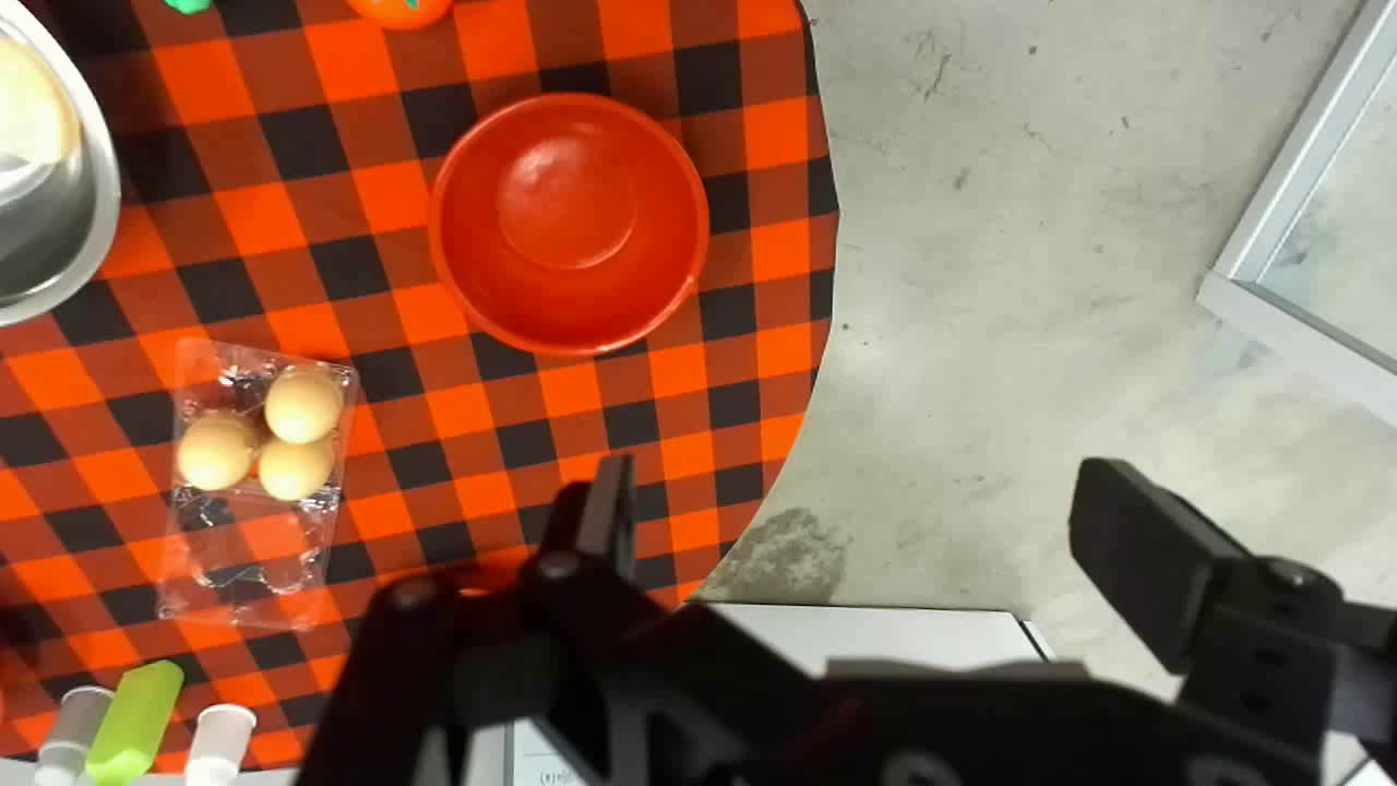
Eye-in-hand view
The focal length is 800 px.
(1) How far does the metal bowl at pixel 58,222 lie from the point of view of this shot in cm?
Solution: 42.5 cm from the camera.
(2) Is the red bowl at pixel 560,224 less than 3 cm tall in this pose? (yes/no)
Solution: No
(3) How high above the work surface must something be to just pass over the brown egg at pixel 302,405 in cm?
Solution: Its top is 5.1 cm up.
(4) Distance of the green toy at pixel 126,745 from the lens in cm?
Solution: Estimated at 58.3 cm.
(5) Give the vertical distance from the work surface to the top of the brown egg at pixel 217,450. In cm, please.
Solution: Its top is 5.3 cm up.
